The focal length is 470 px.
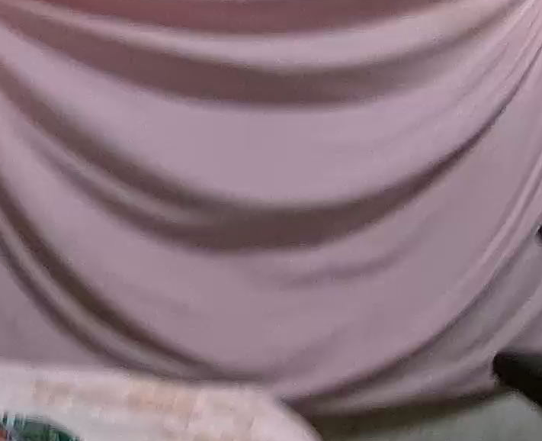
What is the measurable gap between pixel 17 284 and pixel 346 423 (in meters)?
0.859

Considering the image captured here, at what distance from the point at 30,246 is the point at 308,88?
0.701m

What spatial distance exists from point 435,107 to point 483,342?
0.527 metres

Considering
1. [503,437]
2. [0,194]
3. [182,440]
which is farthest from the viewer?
[503,437]

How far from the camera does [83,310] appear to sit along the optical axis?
936mm

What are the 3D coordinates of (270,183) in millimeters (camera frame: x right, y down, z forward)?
(0, -76, 974)

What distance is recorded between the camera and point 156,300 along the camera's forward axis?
3.097 ft

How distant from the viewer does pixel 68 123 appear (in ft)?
3.106

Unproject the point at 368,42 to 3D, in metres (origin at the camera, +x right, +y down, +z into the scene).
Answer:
(0.237, -0.404, 0.999)

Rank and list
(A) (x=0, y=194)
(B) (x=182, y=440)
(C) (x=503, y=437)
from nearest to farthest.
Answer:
(B) (x=182, y=440)
(A) (x=0, y=194)
(C) (x=503, y=437)

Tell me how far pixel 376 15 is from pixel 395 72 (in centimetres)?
14.2

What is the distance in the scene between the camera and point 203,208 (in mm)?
963

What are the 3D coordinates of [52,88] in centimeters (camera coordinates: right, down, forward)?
(-46.4, -31.5, 94.6)

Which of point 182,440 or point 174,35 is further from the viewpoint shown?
point 174,35

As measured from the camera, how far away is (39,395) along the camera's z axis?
295 mm

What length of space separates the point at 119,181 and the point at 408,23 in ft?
2.505

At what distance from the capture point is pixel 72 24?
3.121 feet

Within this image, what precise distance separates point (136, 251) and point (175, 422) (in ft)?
2.313

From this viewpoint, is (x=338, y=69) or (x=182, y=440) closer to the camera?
(x=182, y=440)

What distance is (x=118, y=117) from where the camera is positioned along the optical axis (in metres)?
0.964

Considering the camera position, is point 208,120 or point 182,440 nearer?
point 182,440

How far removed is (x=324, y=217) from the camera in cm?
98.8

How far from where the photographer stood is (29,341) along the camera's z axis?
926mm
